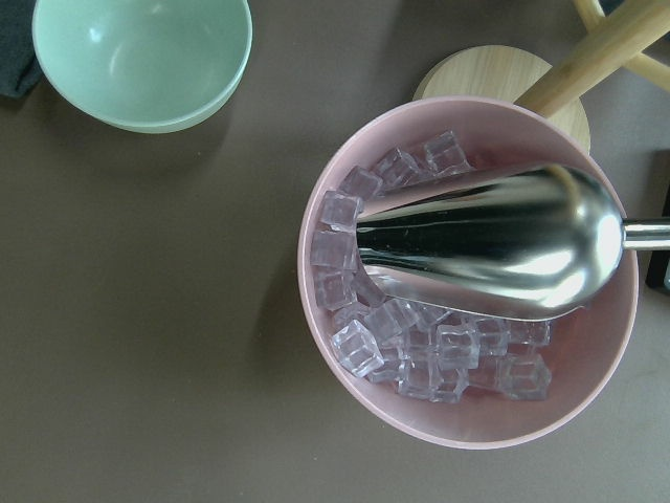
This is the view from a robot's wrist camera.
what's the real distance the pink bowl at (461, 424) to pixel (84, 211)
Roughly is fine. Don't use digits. twenty-nine centimetres
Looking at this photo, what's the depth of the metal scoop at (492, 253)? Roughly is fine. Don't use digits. twenty-six centimetres
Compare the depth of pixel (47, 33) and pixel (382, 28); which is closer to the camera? pixel (47, 33)
